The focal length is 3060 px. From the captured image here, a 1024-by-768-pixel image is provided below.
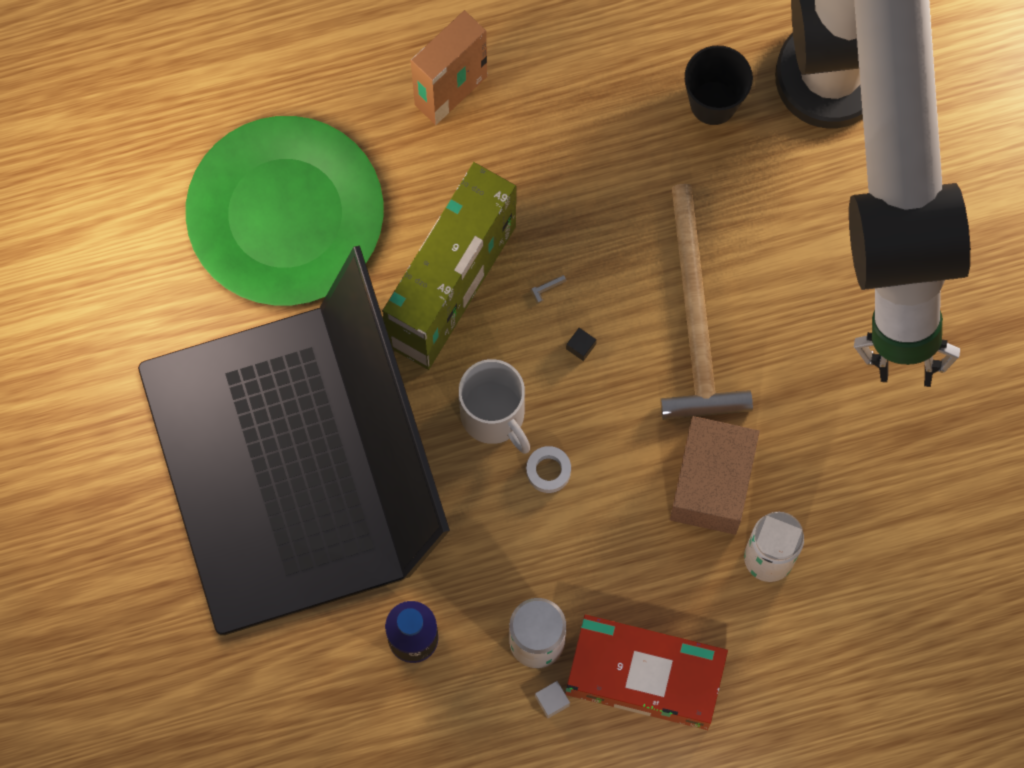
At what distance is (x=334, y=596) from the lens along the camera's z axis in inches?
145.20

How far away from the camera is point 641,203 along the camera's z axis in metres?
3.818

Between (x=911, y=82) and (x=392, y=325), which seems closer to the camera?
(x=911, y=82)

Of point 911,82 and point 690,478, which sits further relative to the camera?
point 690,478

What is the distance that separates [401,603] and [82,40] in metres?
0.847

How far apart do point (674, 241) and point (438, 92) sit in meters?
0.349

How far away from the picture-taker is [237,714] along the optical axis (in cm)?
366.6

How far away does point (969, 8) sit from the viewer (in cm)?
388.0

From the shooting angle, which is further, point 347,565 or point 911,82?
point 347,565

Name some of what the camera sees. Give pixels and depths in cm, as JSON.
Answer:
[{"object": "bottle", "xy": [411, 631], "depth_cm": 356.3}]

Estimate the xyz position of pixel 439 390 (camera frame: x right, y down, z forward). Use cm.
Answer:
(-8.9, 0.8, 376.1)

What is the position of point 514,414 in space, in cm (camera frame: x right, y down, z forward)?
(0.3, 3.6, 364.1)

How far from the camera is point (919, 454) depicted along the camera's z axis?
3743mm

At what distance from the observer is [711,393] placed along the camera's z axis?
373.6cm

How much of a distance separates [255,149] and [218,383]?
0.304 m

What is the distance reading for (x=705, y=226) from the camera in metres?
3.811

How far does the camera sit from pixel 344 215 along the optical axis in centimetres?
380.9

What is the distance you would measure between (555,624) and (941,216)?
0.679 m
